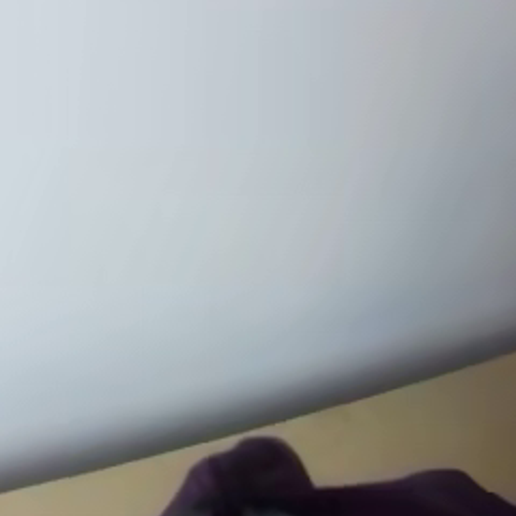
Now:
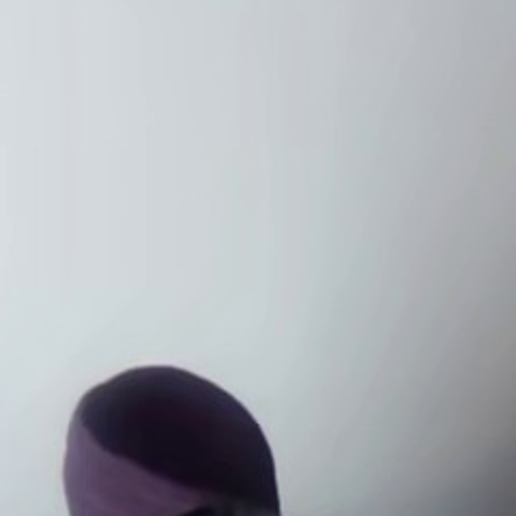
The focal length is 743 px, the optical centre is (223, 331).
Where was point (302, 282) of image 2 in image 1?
[162, 97]
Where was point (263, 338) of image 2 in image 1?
[130, 161]
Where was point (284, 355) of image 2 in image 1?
[156, 176]
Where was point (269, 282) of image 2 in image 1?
[128, 102]
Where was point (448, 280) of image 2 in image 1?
[317, 79]
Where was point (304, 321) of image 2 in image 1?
[170, 138]
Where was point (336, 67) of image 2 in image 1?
out of view
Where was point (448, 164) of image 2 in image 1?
out of view
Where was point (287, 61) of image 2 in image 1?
out of view
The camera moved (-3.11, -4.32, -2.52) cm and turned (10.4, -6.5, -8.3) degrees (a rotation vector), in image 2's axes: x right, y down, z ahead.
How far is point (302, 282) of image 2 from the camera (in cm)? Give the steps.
In image 1: (162, 97)
Lens distortion: too large to triangulate
Depth: about 67.5 cm
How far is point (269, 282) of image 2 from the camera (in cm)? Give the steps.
In image 1: (128, 102)
Lens distortion: too large to triangulate
Depth: about 67.0 cm
